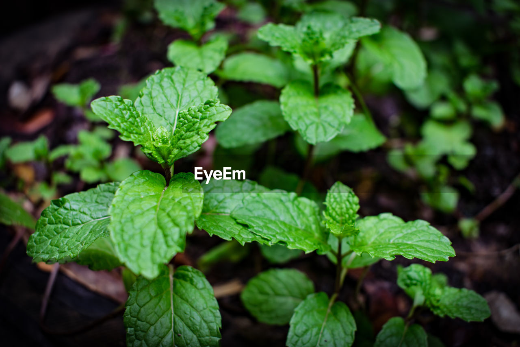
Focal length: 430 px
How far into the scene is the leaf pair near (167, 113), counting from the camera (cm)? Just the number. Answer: 19.3
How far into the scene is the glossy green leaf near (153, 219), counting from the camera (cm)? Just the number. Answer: 16.1
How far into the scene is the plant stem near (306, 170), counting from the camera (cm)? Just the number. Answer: 25.9
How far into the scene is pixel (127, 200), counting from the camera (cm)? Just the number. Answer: 16.5
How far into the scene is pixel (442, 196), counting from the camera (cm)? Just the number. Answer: 29.6
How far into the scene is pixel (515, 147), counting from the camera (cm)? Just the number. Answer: 31.6
